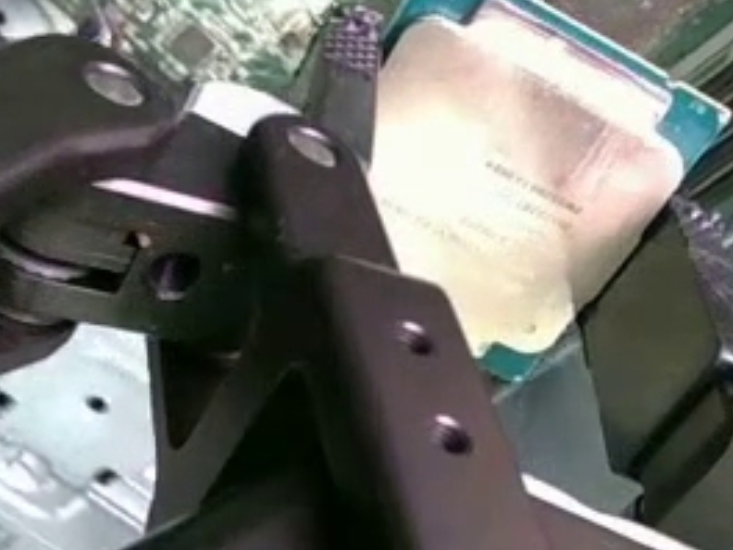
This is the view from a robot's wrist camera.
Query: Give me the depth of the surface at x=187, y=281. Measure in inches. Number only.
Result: 4.2
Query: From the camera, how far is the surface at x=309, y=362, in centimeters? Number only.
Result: 8.6
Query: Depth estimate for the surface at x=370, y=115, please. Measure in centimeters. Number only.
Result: 12.7
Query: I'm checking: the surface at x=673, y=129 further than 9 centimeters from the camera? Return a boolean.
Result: true
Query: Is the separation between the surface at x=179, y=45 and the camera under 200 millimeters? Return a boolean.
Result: false
